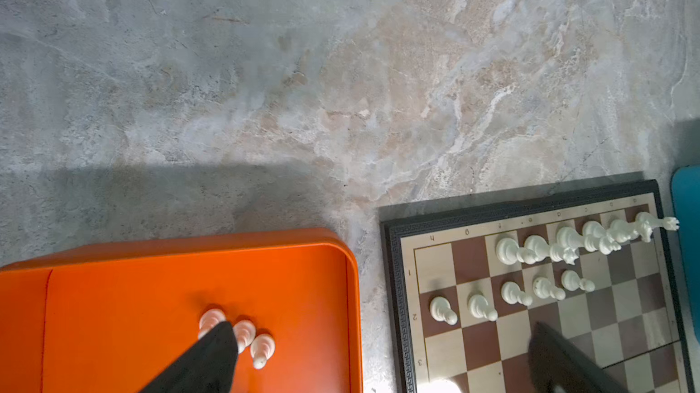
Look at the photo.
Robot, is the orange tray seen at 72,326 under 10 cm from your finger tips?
no
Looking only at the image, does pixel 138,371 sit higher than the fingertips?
no
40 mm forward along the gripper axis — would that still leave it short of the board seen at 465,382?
yes
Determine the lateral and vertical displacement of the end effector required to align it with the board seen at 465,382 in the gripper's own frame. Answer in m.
right by 0.066 m, down by 0.160 m
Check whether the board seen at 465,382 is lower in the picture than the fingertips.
yes
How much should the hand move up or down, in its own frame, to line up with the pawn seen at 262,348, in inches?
down by 4.2 in
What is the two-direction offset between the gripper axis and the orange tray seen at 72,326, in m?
left by 0.189 m, down by 0.081 m
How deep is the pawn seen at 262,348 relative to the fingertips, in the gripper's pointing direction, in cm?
roughly 7.0 cm
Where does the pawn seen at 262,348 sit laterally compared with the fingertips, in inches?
left by 3.1 in
